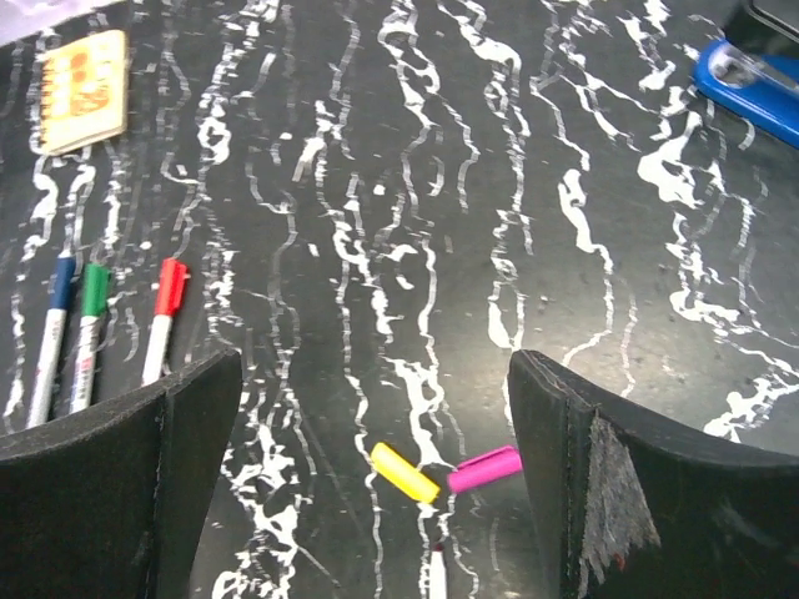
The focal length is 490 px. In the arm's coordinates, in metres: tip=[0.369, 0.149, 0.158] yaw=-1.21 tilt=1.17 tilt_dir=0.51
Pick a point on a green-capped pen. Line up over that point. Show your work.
Green-capped pen: at (95, 283)
Going straight down, the gripper lands at: (460, 396)
Gap right in the image: about -0.270 m
Gap up in the image: about 0.089 m
Image right, in the arm's axes = (cos(yaw), sin(yaw)) = (cos(-1.21), sin(-1.21)) = (0.353, -0.936)
Image up, in the arm's axes = (-sin(yaw), cos(yaw)) = (0.936, 0.353)
Move = gap right * image right + gap up * image up = -0.270 * (0.353, -0.936) + 0.089 * (0.936, 0.353) = (-0.012, 0.284) m
Target = tip + move = (0.369, 0.149) + (-0.012, 0.284) = (0.357, 0.433) m
Distance to move = sqrt((-0.012)^2 + 0.284^2) = 0.284 m
Lined up before the move (within 0.02 m)? 0.284 >= 0.02, so no
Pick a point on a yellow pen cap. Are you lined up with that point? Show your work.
Yellow pen cap: at (387, 461)
Going straight down, the gripper lands at: (460, 396)
Gap right in the image: about -0.040 m
Gap up in the image: about -0.035 m
Image right, in the arm's axes = (cos(yaw), sin(yaw)) = (cos(-1.21), sin(-1.21)) = (0.353, -0.936)
Image up, in the arm's axes = (-sin(yaw), cos(yaw)) = (0.936, 0.353)
Move = gap right * image right + gap up * image up = -0.040 * (0.353, -0.936) + (-0.035) * (0.936, 0.353) = (-0.047, 0.025) m
Target = tip + move = (0.369, 0.149) + (-0.047, 0.025) = (0.322, 0.174) m
Distance to move = sqrt((-0.047)^2 + 0.025^2) = 0.053 m
Lined up (within 0.02 m)? 0.053 >= 0.02, so no
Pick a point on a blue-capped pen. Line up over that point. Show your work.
Blue-capped pen: at (65, 267)
Going straight down, the gripper lands at: (460, 396)
Gap right in the image: about -0.302 m
Gap up in the image: about 0.105 m
Image right, in the arm's axes = (cos(yaw), sin(yaw)) = (cos(-1.21), sin(-1.21)) = (0.353, -0.936)
Image up, in the arm's axes = (-sin(yaw), cos(yaw)) = (0.936, 0.353)
Move = gap right * image right + gap up * image up = -0.302 * (0.353, -0.936) + 0.105 * (0.936, 0.353) = (-0.008, 0.320) m
Target = tip + move = (0.369, 0.149) + (-0.008, 0.320) = (0.361, 0.469) m
Distance to move = sqrt((-0.008)^2 + 0.320^2) = 0.320 m
Lined up before the move (within 0.02 m)? 0.320 >= 0.02, so no
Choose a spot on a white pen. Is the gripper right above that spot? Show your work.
White pen: at (172, 271)
Going straight down, the gripper lands at: (460, 396)
Gap right in the image: about -0.198 m
Gap up in the image: about 0.092 m
Image right, in the arm's axes = (cos(yaw), sin(yaw)) = (cos(-1.21), sin(-1.21)) = (0.353, -0.936)
Image up, in the arm's axes = (-sin(yaw), cos(yaw)) = (0.936, 0.353)
Move = gap right * image right + gap up * image up = -0.198 * (0.353, -0.936) + 0.092 * (0.936, 0.353) = (0.016, 0.218) m
Target = tip + move = (0.369, 0.149) + (0.016, 0.218) = (0.385, 0.367) m
Distance to move = sqrt(0.016^2 + 0.218^2) = 0.219 m
Lined up (within 0.02 m)? 0.219 >= 0.02, so no
